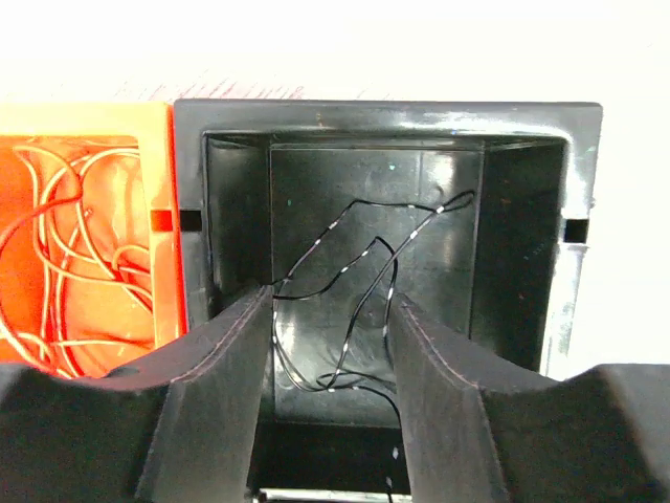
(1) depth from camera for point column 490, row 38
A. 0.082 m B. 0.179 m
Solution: B. 0.179 m
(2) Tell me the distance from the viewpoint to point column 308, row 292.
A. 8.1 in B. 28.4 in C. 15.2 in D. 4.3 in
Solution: A. 8.1 in
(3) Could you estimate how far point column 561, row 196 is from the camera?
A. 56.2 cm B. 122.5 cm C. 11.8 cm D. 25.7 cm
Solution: C. 11.8 cm
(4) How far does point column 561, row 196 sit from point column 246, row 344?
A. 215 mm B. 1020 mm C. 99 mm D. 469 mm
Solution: C. 99 mm
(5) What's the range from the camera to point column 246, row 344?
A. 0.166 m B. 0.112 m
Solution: B. 0.112 m
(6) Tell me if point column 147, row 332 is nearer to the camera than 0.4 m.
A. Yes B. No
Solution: A. Yes
